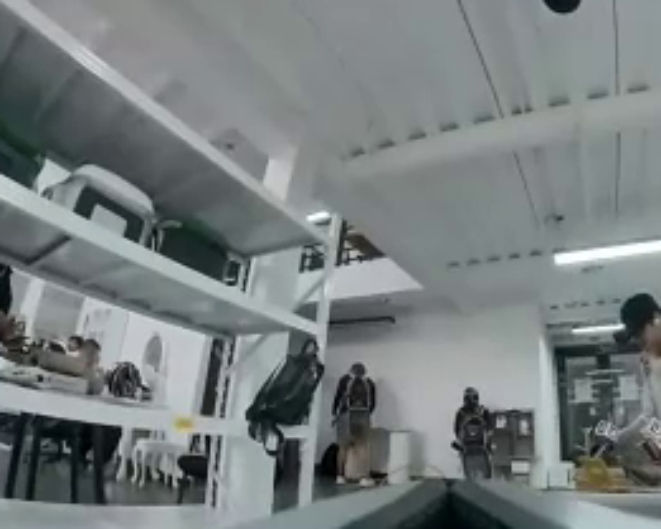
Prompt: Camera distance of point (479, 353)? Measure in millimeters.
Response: That's 5490 millimeters.

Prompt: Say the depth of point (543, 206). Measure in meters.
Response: Somewhere near 3.206 meters.

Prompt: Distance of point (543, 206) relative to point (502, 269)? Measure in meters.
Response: That's roughly 1.583 meters.

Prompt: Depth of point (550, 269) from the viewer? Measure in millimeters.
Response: 4402 millimeters, roughly.

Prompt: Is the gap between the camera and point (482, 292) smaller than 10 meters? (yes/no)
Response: yes

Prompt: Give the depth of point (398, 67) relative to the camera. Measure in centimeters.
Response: Close to 229.3 centimeters.

